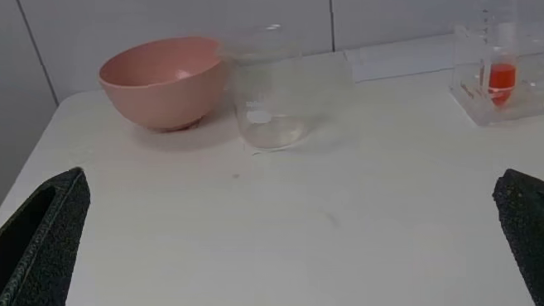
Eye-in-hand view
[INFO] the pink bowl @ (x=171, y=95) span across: 13 cm.
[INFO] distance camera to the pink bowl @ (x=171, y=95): 55 cm.
